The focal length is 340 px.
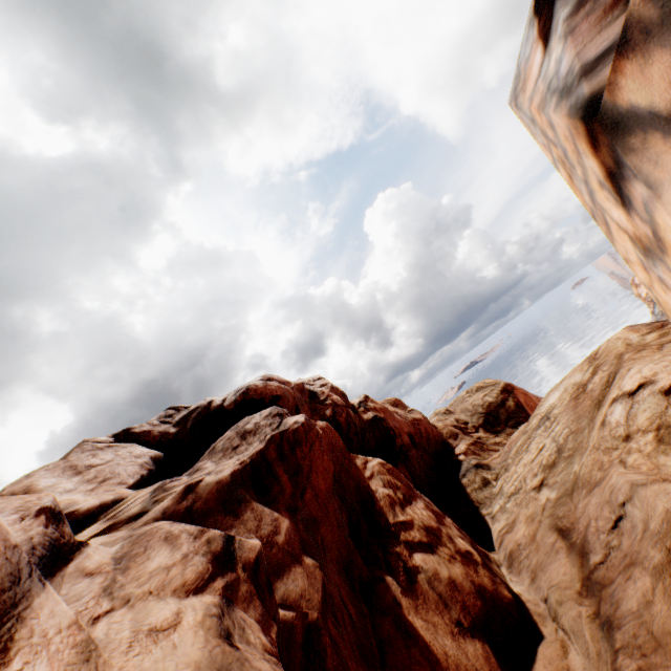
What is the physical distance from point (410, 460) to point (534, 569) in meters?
8.51

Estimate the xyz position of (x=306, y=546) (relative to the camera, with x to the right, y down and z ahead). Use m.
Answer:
(-0.59, 4.32, 6.86)

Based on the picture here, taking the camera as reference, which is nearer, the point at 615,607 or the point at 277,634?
the point at 277,634

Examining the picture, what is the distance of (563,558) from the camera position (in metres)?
8.51

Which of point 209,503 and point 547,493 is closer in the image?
point 209,503

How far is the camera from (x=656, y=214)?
3295 millimetres

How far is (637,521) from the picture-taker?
6.50m

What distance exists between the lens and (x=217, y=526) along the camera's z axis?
595 centimetres

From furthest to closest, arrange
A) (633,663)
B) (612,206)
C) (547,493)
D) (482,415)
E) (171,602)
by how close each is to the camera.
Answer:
(482,415) > (547,493) > (633,663) > (612,206) > (171,602)

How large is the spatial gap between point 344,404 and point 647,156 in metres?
16.8

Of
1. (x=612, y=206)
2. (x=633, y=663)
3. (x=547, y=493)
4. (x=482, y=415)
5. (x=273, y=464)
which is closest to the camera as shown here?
(x=612, y=206)

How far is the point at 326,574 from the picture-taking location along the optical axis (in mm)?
6434

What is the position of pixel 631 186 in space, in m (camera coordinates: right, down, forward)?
(3.07, -1.55, 3.48)

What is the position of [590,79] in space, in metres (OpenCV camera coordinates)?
(2.84, -2.85, 3.73)

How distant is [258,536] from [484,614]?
5.84 m

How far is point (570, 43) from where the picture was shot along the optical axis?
4332mm

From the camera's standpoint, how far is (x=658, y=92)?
2494mm

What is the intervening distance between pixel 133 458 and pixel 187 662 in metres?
9.06

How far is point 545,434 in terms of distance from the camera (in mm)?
13062

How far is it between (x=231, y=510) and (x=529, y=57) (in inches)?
402

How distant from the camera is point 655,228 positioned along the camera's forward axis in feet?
11.5

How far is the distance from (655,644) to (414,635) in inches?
153

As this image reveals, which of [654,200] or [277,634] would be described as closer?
[654,200]
